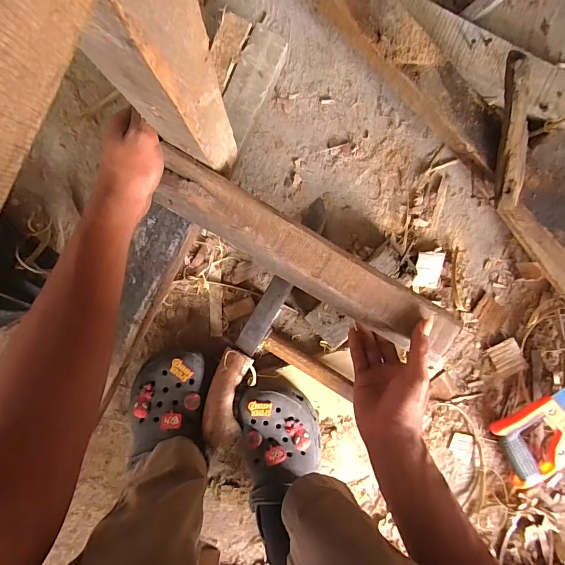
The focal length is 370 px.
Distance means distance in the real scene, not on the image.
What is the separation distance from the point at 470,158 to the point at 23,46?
488 mm

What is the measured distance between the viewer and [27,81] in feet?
0.358

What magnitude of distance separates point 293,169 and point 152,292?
0.256m

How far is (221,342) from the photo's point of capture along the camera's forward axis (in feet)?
1.754

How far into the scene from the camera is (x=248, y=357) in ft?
1.628

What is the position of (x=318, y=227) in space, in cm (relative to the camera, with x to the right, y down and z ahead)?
(5.2, -7.9, 53.1)

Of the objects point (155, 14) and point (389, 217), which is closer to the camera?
point (155, 14)

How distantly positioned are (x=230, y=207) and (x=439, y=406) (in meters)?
0.452

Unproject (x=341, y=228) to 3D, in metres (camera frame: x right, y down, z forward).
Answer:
(0.085, -0.077, 0.533)

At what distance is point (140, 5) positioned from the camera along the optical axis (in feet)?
0.458

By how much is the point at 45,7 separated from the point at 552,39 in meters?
0.694

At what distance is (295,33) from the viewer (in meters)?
0.510

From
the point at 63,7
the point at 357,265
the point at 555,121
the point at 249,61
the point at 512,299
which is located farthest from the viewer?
the point at 512,299

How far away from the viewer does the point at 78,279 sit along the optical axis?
0.951 feet

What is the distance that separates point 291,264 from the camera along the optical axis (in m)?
0.381

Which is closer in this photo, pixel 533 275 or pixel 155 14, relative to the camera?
pixel 155 14

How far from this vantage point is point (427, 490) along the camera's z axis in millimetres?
329

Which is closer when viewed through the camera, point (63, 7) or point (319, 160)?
point (63, 7)

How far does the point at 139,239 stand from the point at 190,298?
5.14 inches

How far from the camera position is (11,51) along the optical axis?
0.100 metres

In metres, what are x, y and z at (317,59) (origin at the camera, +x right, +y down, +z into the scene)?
(0.048, -0.306, 0.515)

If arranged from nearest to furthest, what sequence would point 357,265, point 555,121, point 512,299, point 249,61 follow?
point 357,265, point 249,61, point 555,121, point 512,299

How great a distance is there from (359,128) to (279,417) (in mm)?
417
